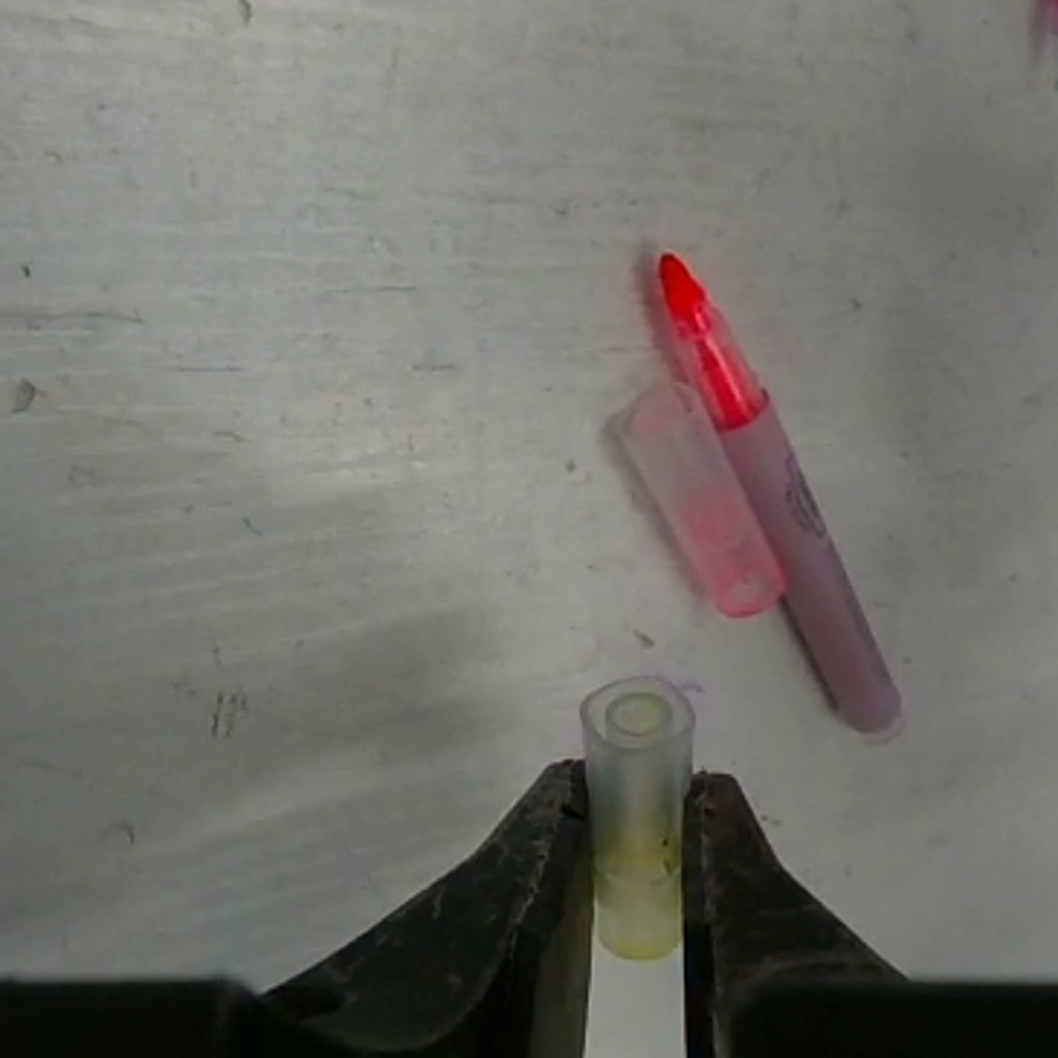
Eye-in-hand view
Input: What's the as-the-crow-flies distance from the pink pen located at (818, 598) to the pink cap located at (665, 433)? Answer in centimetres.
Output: That's roughly 4.4 centimetres.
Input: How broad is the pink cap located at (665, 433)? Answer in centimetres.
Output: roughly 1.2 centimetres
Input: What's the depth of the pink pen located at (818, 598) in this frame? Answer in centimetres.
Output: Approximately 19.2 centimetres.
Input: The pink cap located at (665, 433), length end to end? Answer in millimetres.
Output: I'd say 39 millimetres.
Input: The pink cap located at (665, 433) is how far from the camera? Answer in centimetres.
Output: Its depth is about 16.5 centimetres.
